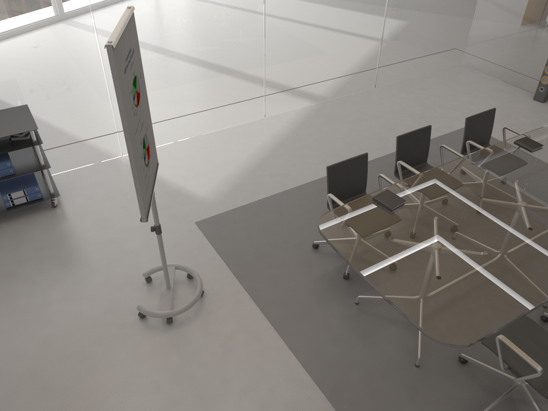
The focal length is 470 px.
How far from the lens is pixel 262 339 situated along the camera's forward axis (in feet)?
11.2

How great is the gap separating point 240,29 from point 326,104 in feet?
5.64

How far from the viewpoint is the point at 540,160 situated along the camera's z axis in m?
4.02

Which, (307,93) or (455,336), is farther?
(307,93)

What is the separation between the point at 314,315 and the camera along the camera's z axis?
11.8 feet

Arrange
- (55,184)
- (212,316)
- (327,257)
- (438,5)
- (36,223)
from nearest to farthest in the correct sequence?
(212,316) < (327,257) < (36,223) < (55,184) < (438,5)

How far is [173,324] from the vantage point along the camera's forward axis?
3517mm

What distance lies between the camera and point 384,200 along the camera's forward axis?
349cm

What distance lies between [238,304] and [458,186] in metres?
1.94

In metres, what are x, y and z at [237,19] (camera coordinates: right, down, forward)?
(-0.40, -2.06, 5.25)

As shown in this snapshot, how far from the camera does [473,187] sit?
3.69 metres

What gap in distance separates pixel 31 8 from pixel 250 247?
2844mm

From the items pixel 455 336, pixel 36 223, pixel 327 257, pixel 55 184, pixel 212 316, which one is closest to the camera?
pixel 455 336

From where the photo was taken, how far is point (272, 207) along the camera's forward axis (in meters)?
4.65

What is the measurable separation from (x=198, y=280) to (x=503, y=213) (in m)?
2.33

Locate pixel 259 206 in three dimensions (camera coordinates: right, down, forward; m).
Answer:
(-0.14, 0.01, 4.65)

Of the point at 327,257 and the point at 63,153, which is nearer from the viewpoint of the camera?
the point at 327,257

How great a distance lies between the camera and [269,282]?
3849 millimetres

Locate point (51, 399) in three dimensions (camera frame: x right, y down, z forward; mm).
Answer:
(-1421, 1240, 3033)

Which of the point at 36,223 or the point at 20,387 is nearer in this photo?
the point at 20,387

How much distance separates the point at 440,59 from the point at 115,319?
6.23m

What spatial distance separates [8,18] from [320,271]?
3457mm

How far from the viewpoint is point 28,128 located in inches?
162
